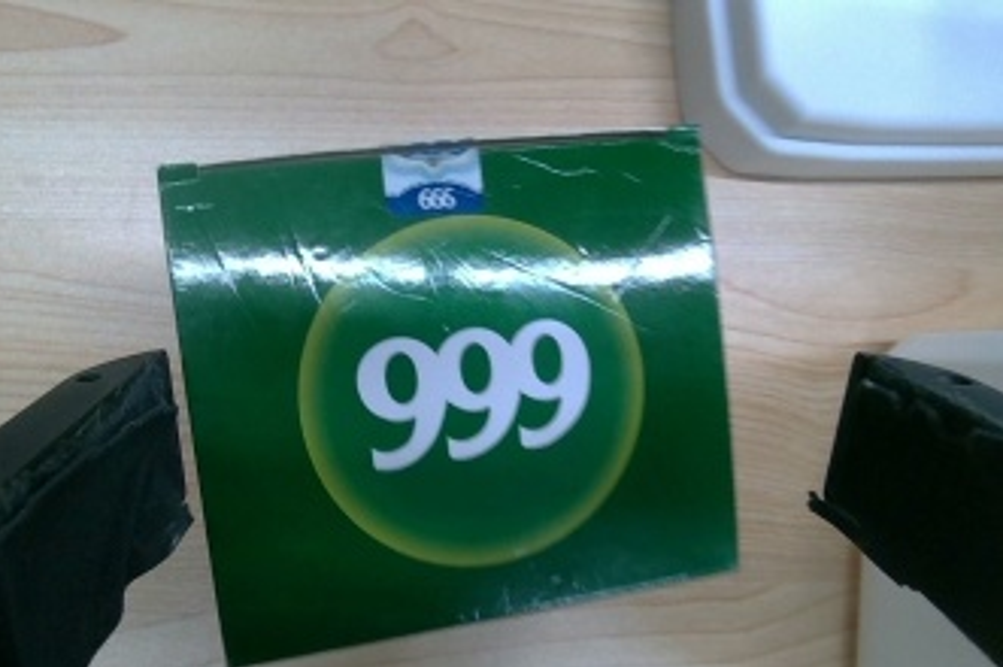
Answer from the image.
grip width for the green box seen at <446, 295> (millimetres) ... 81
